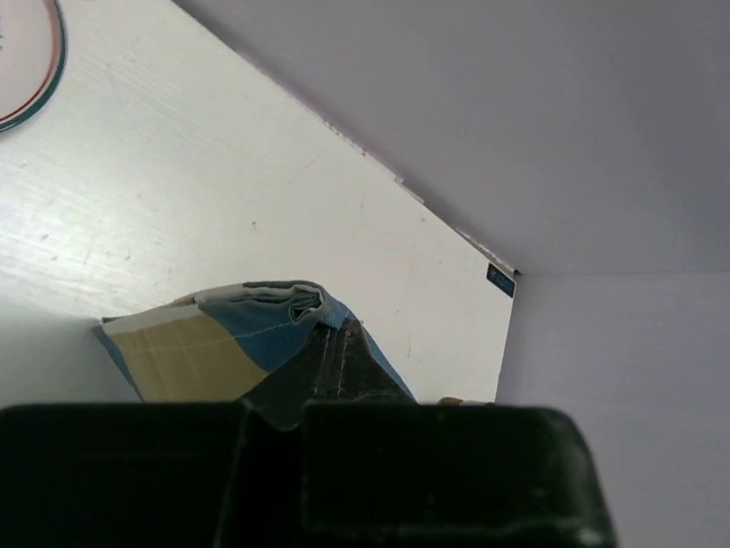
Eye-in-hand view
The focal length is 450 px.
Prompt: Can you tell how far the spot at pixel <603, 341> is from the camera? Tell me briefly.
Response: 0.802 metres, roughly.

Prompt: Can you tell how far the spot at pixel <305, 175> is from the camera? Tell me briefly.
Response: 0.563 metres, roughly.

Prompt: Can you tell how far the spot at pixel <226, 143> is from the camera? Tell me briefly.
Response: 0.493 metres, roughly.

